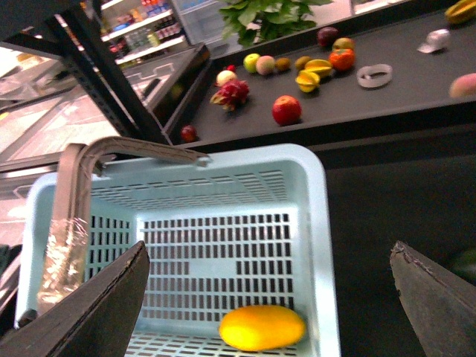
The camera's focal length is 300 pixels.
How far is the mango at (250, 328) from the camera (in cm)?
41.7
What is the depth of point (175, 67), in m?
1.486
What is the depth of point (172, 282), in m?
0.521
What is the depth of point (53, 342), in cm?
5.9
